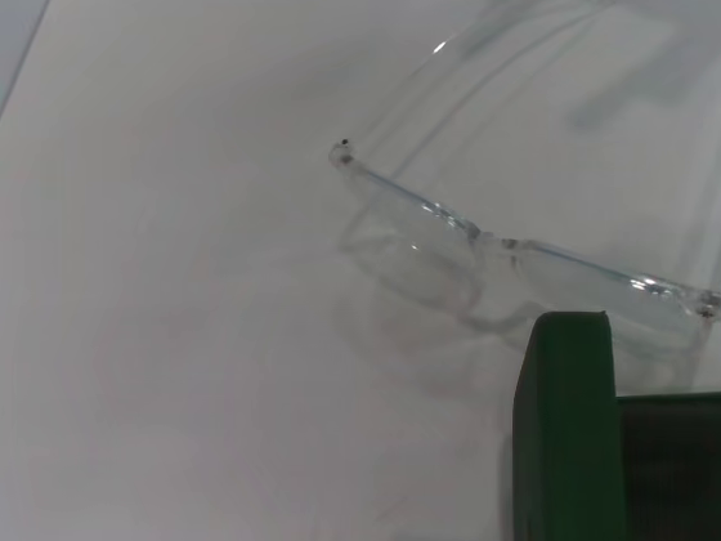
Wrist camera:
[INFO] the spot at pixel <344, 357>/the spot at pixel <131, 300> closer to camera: the spot at pixel <344, 357>
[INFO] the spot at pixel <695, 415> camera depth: 220 mm
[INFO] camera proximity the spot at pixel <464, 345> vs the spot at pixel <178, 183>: the spot at pixel <464, 345>
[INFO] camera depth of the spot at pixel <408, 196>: 307 mm
